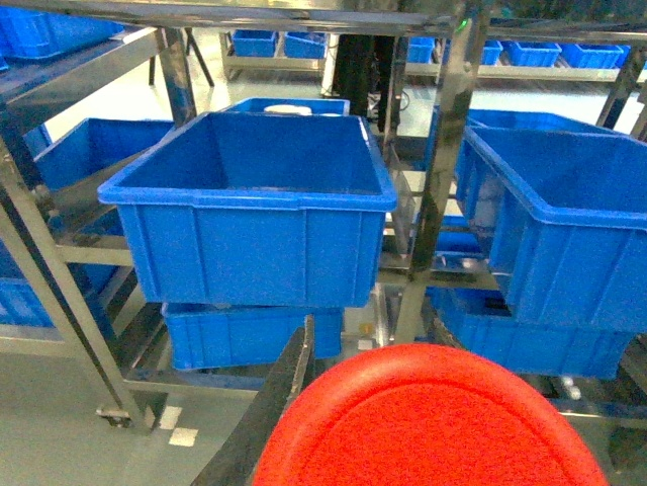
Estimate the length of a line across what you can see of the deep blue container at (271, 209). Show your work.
True span ≈ 32.4 cm
Opposite edges: (117, 205), (385, 213)
Apparent span = √((385 − 117)² + (213 − 205)²) = 268 px
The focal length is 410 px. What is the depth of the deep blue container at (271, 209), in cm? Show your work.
Distance from the camera = focal length × true span ÷ apparent span = 410 × 32.4 ÷ 268 = 49.6 cm
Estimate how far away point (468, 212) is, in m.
0.814
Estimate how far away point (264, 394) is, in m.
0.074
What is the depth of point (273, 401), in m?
0.072
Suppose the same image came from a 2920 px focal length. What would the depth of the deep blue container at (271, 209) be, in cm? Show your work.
Distance from the camera = focal length × true span ÷ apparent span = 2920 × 32.4 ÷ 268 = 353.0 cm
